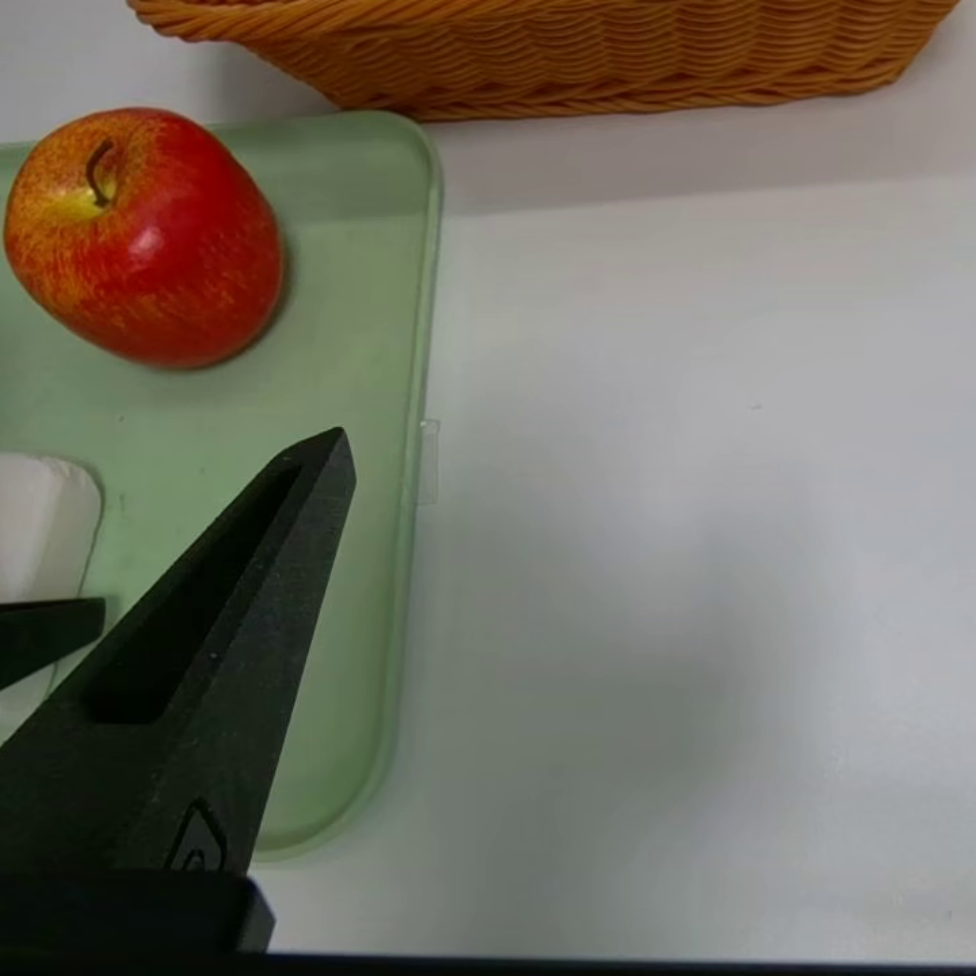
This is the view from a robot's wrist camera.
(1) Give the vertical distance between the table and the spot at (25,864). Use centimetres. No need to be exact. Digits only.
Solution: 20
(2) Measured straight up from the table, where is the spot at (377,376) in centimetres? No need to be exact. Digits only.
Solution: 0
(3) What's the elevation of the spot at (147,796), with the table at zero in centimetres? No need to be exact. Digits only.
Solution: 20
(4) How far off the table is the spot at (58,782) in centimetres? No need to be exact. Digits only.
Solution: 20
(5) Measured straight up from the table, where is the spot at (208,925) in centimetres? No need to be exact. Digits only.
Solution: 20
